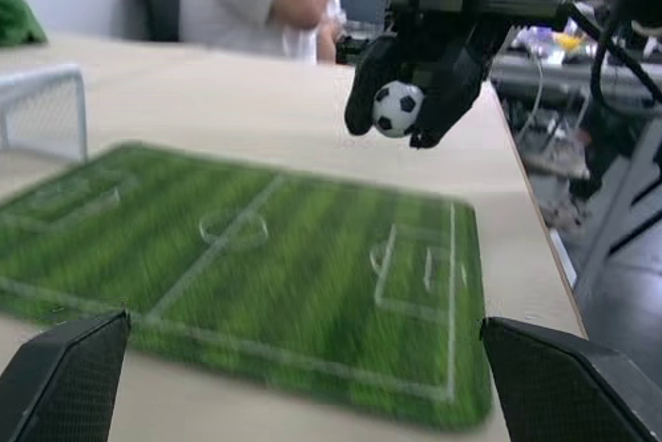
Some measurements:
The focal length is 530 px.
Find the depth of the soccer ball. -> 25.0 cm.
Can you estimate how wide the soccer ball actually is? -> 2.2 cm.
